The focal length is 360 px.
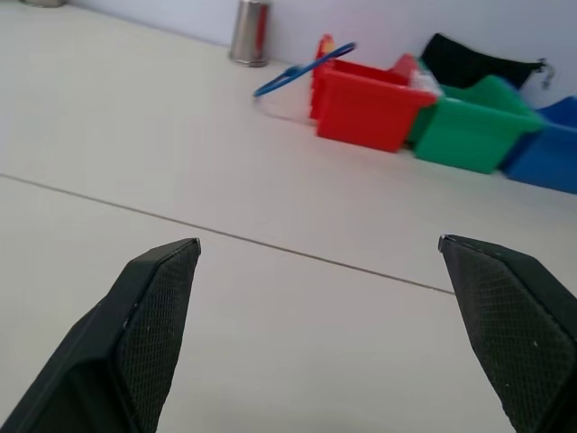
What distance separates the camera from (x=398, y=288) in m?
0.259

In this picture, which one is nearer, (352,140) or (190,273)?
(190,273)

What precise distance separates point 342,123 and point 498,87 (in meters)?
0.233

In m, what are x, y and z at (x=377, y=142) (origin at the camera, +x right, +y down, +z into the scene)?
(0.109, -0.087, 0.416)

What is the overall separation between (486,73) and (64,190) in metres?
0.547

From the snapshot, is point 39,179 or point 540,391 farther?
point 39,179

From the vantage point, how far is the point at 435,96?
375 mm

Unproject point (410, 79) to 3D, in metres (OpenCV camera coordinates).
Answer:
(0.151, -0.163, 0.422)

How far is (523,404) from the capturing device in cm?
6.7

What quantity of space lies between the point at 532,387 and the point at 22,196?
290 mm

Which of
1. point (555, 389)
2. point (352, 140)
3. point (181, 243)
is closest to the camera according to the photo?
point (555, 389)

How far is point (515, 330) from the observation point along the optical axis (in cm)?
7.0

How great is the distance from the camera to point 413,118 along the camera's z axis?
15.46 inches

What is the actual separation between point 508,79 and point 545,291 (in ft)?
1.840

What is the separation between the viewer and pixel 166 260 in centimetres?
8.0

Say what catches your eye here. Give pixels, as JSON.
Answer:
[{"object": "red bin", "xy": [366, 104]}]

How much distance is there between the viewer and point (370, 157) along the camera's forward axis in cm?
40.8

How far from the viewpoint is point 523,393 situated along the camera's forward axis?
0.068 m
